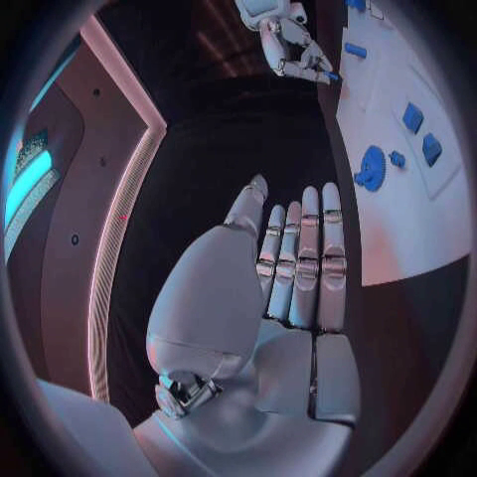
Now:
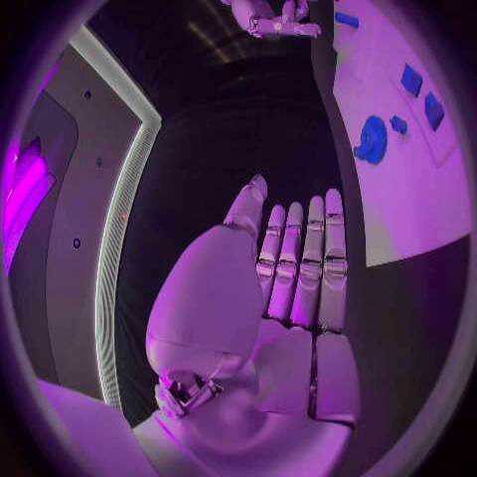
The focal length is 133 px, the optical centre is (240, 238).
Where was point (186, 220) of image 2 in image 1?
[186, 228]
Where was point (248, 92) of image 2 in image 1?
[253, 107]
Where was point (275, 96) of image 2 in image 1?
[279, 113]
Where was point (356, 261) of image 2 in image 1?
[352, 278]
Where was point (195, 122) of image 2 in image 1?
[199, 132]
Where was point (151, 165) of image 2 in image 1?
[154, 170]
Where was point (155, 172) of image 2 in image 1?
[158, 177]
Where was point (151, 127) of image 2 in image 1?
[156, 133]
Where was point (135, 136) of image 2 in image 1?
[140, 140]
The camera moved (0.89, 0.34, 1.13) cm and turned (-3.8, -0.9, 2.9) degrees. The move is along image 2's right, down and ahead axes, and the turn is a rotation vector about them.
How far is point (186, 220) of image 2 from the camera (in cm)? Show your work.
In image 1: (186, 228)
Lens distortion: small
With the camera's turn undone = (186, 228) rotated by (3.8, 0.9, -2.9) degrees = (187, 222)
Parallax in y = 222 - 220 = 2 px, too small to triangulate
Estimated depth ≈ 84.0 cm
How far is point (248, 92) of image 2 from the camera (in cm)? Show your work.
In image 1: (253, 107)
Lens distortion: small
With the camera's turn undone = (253, 107) rotated by (3.8, 0.9, -2.9) degrees = (249, 88)
Parallax in y = 88 - 92 = -4 px, too small to triangulate
Estimated depth ≈ 87.9 cm
